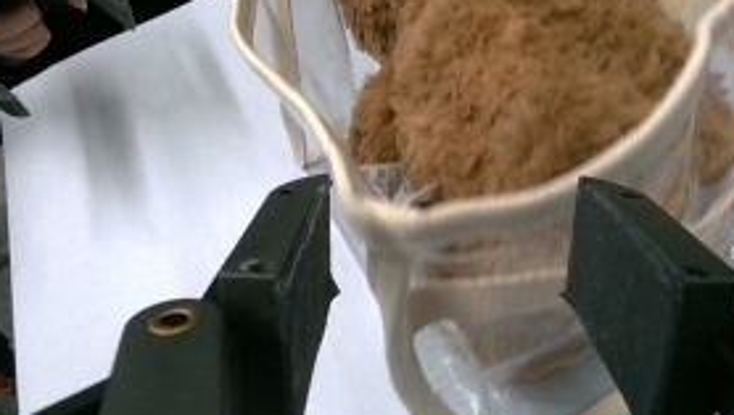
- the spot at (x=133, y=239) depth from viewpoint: 16.2 inches
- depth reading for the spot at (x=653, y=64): 6.7 inches
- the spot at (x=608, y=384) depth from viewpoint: 10.7 inches
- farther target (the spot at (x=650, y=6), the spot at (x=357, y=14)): the spot at (x=357, y=14)
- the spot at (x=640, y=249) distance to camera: 3.0 inches
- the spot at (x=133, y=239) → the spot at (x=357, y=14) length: 9.3 inches
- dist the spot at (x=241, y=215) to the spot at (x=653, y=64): 11.5 inches
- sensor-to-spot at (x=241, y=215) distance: 15.7 inches
